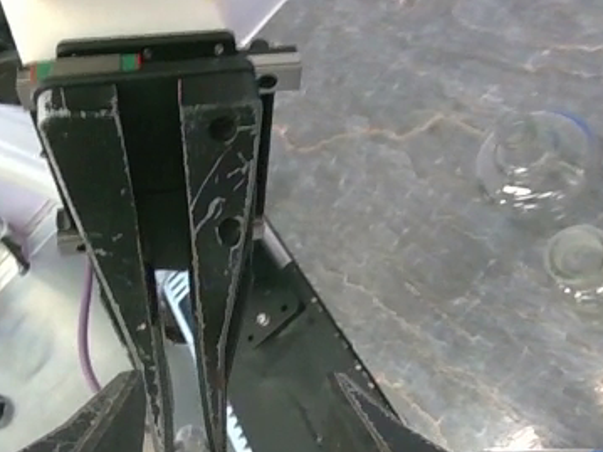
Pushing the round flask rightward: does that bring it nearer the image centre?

No.

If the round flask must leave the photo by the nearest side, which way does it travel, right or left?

Right.

